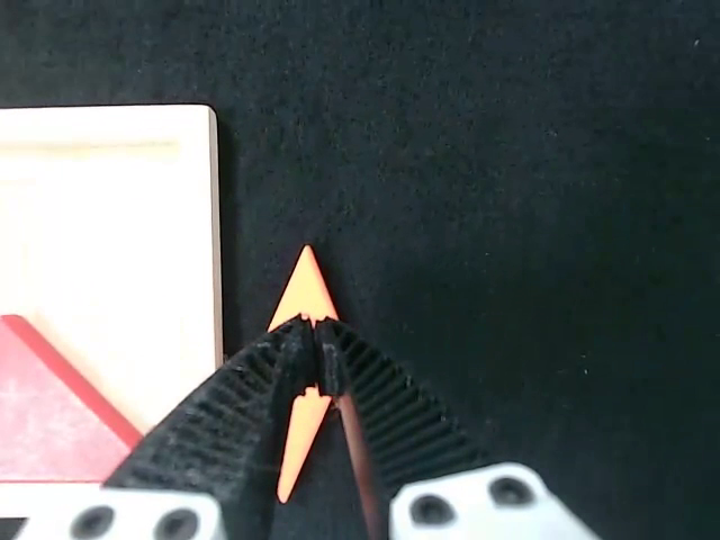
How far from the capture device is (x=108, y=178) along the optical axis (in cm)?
15.8

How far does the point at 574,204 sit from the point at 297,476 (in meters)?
0.119

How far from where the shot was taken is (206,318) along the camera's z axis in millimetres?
156

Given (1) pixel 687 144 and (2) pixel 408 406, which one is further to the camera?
(1) pixel 687 144

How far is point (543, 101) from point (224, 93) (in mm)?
100

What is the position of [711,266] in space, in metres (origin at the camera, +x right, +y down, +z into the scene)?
(0.111, 0.001, 0.158)

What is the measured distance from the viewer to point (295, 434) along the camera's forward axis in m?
0.151

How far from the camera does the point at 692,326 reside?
15.8cm

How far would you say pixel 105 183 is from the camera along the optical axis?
0.158m

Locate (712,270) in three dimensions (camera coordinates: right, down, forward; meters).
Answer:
(0.111, 0.003, 0.158)

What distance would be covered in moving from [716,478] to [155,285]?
18.3 cm

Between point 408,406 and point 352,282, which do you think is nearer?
point 408,406

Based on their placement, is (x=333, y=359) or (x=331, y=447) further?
(x=331, y=447)

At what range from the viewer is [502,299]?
0.520ft

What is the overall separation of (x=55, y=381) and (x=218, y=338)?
1.94 inches

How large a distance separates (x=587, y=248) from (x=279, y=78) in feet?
0.360

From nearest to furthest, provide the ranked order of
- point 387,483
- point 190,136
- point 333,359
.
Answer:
point 387,483 < point 333,359 < point 190,136

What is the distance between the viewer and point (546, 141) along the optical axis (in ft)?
0.525

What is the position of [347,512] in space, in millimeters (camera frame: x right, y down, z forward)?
(-2, 76, 157)

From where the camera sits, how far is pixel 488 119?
6.32 inches

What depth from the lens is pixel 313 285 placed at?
149 mm

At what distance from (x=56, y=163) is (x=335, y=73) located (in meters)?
0.091

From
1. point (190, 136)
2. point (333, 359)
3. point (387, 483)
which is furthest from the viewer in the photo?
point (190, 136)
